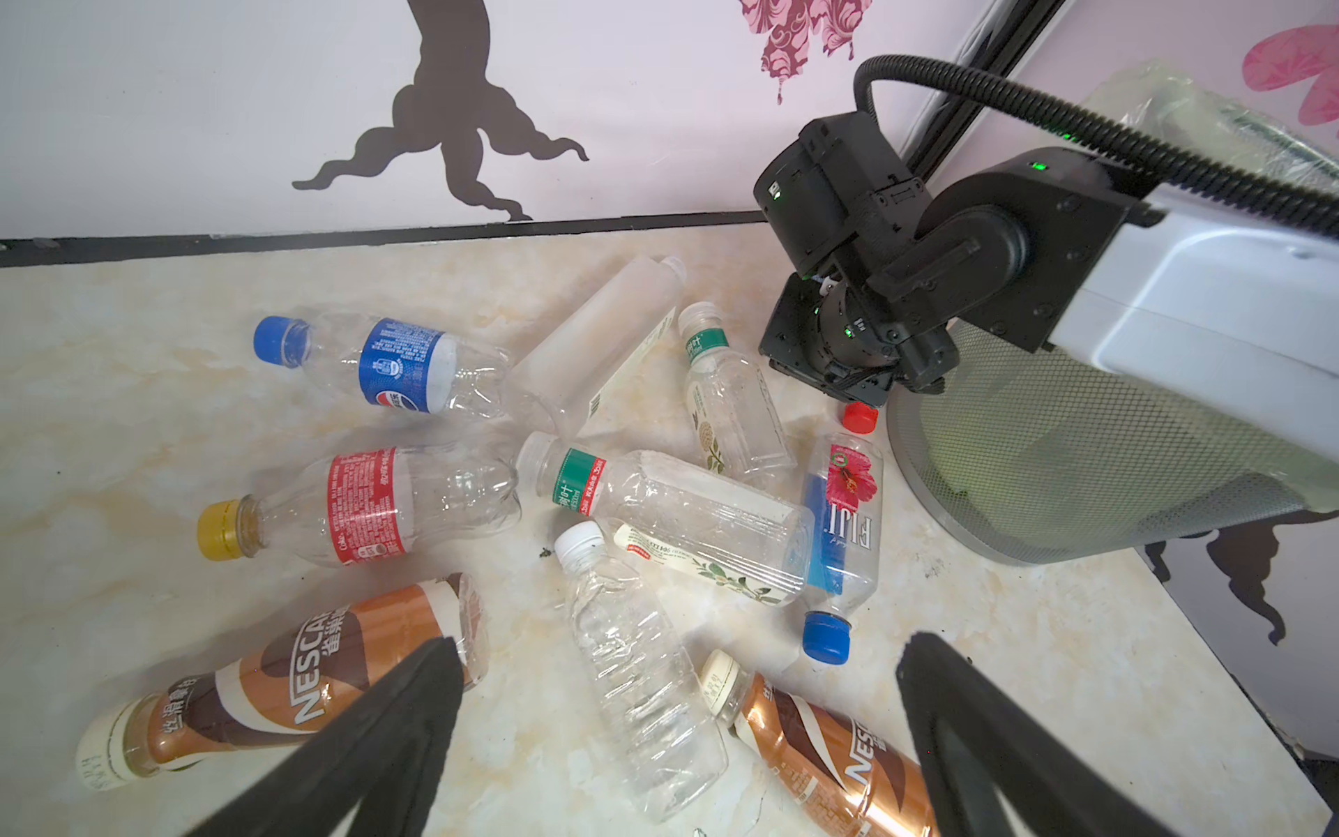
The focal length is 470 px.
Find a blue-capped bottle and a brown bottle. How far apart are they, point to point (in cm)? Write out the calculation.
Blue-capped bottle: at (411, 367), depth ~ 30.6 cm
Brown bottle: at (858, 786), depth ~ 26.0 cm
Gap in the image plane ~ 35.2 cm
Depth gap = 30.6 - 26.0 = 4.6 cm
Distance = sqrt(gap in the image plane**2 + depth gap**2) = sqrt(35.2**2 + 4.6**2) = 35.5 cm
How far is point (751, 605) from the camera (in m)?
0.351
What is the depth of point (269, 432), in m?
0.316
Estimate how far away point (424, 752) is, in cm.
8.4
